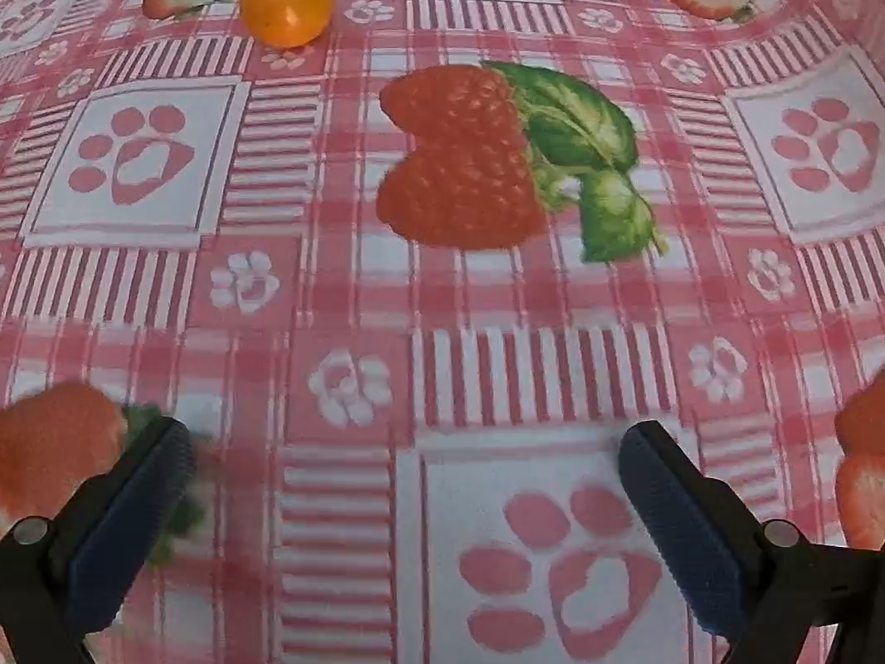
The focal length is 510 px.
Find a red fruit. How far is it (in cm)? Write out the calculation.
Location: (450, 103)
Edges: (380, 98), (516, 109)
Span in pixels = √((516 − 380)² + (109 − 98)²) = 136 px
True span ≈ 4.5 cm
Depth = focal length × true span ÷ span in pixels = 510 × 4.5 ÷ 136 = 16.9 cm
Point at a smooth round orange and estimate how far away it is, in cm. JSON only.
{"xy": [284, 5], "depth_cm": 15.6}
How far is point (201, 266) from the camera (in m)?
0.133
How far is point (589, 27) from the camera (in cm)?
18.3
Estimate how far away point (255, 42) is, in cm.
17.9
